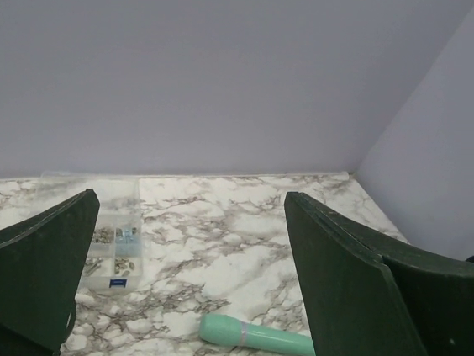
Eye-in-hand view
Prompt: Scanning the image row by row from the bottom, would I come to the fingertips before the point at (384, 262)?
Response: No.

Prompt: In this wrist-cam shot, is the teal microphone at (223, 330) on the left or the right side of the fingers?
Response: For the teal microphone at (223, 330), it's right.

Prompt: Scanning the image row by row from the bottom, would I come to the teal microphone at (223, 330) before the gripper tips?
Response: Yes.

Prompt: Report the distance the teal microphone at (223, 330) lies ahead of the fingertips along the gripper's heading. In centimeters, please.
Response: Roughly 4.2 cm.

